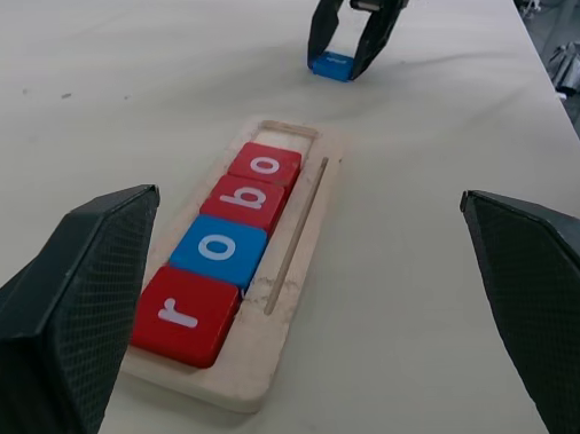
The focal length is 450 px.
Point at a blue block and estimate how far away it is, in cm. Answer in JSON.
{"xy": [222, 250], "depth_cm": 17.3}
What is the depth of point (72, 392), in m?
0.06
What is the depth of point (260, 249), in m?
0.17
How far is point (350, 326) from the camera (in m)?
0.17
